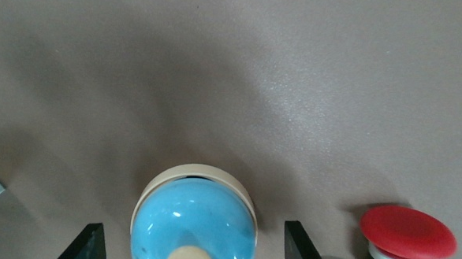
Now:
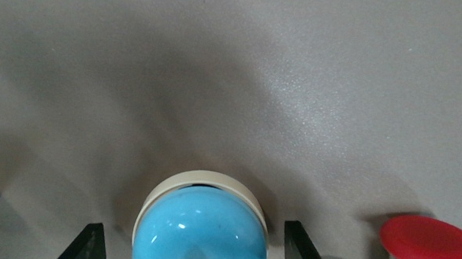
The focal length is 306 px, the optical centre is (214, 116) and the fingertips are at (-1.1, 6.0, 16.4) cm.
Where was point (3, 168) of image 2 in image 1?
[9, 161]
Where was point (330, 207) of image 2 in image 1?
[315, 198]
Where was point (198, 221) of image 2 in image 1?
[191, 210]
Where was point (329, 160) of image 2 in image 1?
[313, 154]
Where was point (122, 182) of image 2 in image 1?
[122, 174]
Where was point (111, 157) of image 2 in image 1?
[111, 152]
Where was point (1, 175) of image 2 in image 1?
[8, 169]
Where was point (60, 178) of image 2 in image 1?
[63, 171]
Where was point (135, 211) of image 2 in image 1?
[134, 201]
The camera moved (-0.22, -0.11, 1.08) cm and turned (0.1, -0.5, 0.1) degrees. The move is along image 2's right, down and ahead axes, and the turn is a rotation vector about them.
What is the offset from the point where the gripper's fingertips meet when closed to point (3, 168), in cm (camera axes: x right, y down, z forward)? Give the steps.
In image 1: (9, 161)
Lens distortion: small
Corrected for the turn = (9, 161) rotated by (-0.1, 0.5, -0.1) degrees = (13, 162)
Parallax in x = 13 − 3 = 10 px
Pixels from centre = 13 − 214 = -201 px
Depth = (focal length × move right − pixels from centre × move ahead) ÷ parallax = (306 × (-0.22) − (-201) × 1.08) ÷ 10 = (-67.32 − (-217.08)) ÷ 10 = 149.76 ÷ 10 = 15.0 cm
Right of the camera ≈ -10.5 cm
Down from the camera ≈ 2.6 cm
Offset = (right, down, depth) − fingertips = (-10.5, 2.6, 15.0) − (-1.1, 6.0, 16.4) = (-9.4, -3.4, -1.4) cm
Would closing now pinch that exact spot? no
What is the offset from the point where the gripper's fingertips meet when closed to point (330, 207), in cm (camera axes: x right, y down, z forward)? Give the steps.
In image 1: (315, 198)
Lens distortion: small
Corrected for the turn = (315, 198) rotated by (-0.1, 0.5, -0.1) degrees = (318, 199)
Parallax in x = 318 − 330 = -12 px
Pixels from centre = 318 − 214 = 104 px
Depth = (focal length × move right − pixels from centre × move ahead) ÷ parallax = (306 × (-0.22) − 104 × 1.08) ÷ (-12) = (-67.32 − 112.32) ÷ (-12) = -179.64 ÷ (-12) = 15.0 cm
Right of the camera = (x − centre x) × depth ÷ focal length = (330 − 214) × 15.0 ÷ 306 = 5.7 cm
Down from the camera = (y − centre y) × depth ÷ focal length = (207 − 116) × 15.0 ÷ 306 = 4.5 cm
Offset = (right, down, depth) − fingertips = (5.7, 4.5, 15.0) − (-1.1, 6.0, 16.4) = (6.8, -1.5, -1.4) cm
Would closing now pinch that exact spot? no
